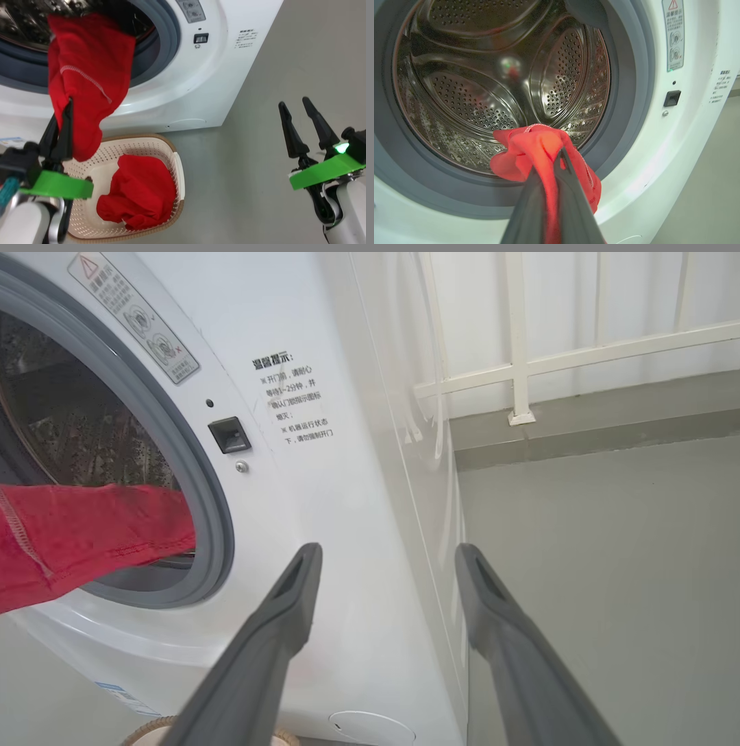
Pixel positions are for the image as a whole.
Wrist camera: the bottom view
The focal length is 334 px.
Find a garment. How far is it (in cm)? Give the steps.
Pixel: (62, 540)
Endpoints: (40, 485), (71, 591)
Size in pixels = √((71 − 40)² + (591 − 485)²) = 110 px
Physical size ≈ 8.0 cm
Distance = focal length × physical size ÷ size in pixels = 334 × 8.0 ÷ 110 = 24.3 cm
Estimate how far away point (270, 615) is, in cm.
7.4
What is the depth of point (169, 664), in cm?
37.1
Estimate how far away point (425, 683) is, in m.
0.284
